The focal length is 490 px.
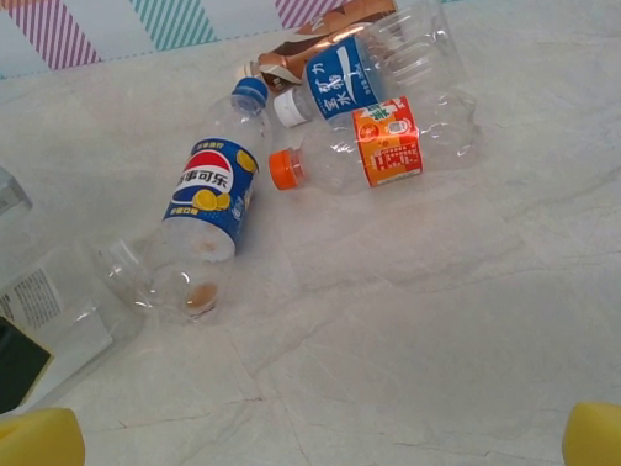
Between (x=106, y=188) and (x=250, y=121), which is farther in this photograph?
(x=106, y=188)

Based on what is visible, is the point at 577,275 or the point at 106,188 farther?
the point at 106,188

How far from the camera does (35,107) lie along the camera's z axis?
0.61 meters

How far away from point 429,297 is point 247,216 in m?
0.17

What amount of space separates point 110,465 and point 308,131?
0.31 metres

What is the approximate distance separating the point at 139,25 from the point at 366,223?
433 mm

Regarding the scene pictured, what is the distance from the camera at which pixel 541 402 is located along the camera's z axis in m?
0.26

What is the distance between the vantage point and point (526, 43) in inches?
17.24

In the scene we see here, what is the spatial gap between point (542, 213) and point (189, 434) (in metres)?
0.28

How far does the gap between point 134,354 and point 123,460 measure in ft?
0.24

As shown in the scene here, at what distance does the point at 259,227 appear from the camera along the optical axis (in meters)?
0.39

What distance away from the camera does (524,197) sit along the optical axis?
1.126 feet

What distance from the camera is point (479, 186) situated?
0.36 meters

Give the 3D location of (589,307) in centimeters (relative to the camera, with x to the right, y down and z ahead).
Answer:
(16.7, 4.5, 28.5)

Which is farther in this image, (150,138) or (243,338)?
(150,138)

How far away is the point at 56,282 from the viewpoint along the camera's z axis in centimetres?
41.7

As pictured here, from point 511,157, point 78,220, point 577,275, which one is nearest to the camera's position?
point 577,275

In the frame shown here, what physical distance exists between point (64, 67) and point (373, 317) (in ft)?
1.98

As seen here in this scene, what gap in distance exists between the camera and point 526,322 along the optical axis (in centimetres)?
29.0

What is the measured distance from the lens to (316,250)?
0.36 meters

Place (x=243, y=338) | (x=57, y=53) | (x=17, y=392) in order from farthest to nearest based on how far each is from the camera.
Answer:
(x=57, y=53), (x=243, y=338), (x=17, y=392)

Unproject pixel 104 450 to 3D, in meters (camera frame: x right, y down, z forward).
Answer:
(-0.136, 0.143, 0.313)

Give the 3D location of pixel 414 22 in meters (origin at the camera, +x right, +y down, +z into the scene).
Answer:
(0.080, -0.162, 0.376)
